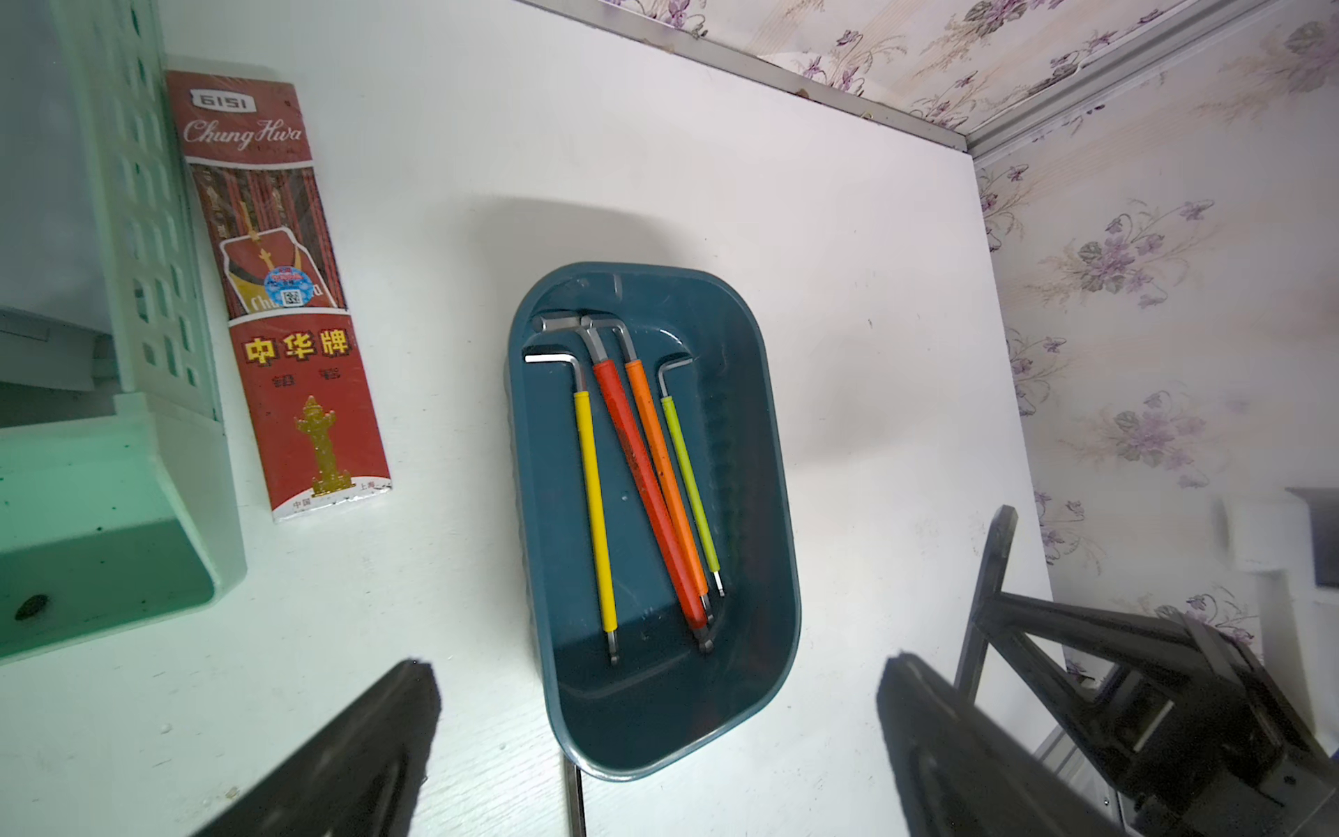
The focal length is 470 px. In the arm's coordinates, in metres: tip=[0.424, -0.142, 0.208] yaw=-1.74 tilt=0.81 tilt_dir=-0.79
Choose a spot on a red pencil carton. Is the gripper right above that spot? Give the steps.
Red pencil carton: pixel (290, 312)
Going straight down, the gripper lands at: (476, 563)
Gap right in the picture ≈ -0.093 m
Gap up in the picture ≈ 0.115 m
Picture right, in the arm's axes = (cos(yaw), sin(yaw)) = (cos(-1.74), sin(-1.74)) = (-0.168, -0.986)
Picture up, in the arm's axes = (-sin(yaw), cos(yaw)) = (0.986, -0.168)
Move = gap right × picture right + gap up × picture up = -0.093 × (-0.168, -0.986) + 0.115 × (0.986, -0.168) = (0.129, 0.072) m
Goal = tip + move = (0.424, -0.142) + (0.129, 0.072) = (0.553, -0.070) m
Distance to move = √(0.129² + 0.072²) = 0.148 m
Lined up (within 0.02 m)? 0.148 ≥ 0.02, so no
